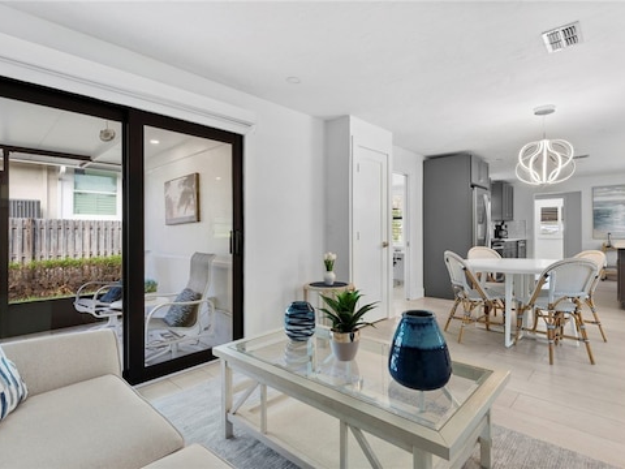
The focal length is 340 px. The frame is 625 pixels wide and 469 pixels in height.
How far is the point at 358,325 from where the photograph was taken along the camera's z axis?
166 cm

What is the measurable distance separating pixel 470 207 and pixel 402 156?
54.3 inches

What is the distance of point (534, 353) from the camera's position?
9.64ft

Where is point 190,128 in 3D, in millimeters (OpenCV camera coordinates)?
(-985, -866, 2866)

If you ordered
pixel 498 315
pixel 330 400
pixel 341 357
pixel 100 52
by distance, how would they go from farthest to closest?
1. pixel 498 315
2. pixel 100 52
3. pixel 341 357
4. pixel 330 400

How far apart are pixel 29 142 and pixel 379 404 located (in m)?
2.56

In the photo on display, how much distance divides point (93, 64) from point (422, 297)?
17.0ft

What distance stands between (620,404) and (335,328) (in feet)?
6.34

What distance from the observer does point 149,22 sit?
213cm

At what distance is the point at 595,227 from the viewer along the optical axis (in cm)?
741

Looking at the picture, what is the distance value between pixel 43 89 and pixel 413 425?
2.71 m

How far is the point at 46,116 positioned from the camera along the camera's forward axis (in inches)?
90.3

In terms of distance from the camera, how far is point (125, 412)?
4.20 feet

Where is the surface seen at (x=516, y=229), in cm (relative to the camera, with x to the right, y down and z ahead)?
(516, -11, 842)

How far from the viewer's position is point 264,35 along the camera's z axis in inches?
88.6

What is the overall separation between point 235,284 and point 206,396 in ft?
3.46

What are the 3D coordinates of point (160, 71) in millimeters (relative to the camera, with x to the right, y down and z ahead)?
(-1126, -1222, 2637)

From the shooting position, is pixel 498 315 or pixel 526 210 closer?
pixel 498 315

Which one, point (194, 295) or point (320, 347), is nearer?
point (320, 347)

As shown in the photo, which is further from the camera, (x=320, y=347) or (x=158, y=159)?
(x=158, y=159)

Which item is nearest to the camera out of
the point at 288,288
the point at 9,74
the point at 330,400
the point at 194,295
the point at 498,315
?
the point at 330,400

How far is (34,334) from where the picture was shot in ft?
7.63

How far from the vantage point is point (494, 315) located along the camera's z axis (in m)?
4.26
